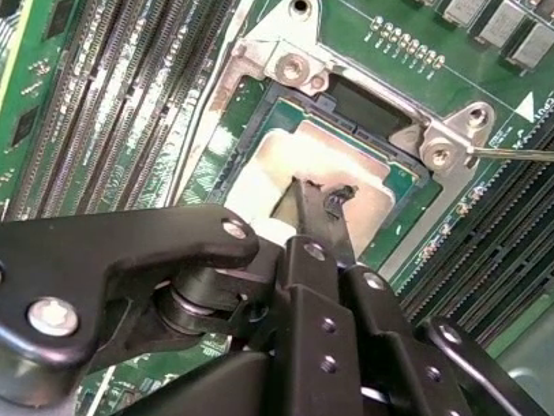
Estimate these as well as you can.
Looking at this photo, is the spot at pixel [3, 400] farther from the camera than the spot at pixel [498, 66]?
no
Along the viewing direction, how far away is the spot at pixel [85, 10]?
13.7 centimetres
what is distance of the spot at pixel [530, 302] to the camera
17.5 centimetres
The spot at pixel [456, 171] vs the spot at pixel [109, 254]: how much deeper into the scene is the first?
7.0 centimetres
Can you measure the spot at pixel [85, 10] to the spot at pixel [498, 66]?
10.6 centimetres
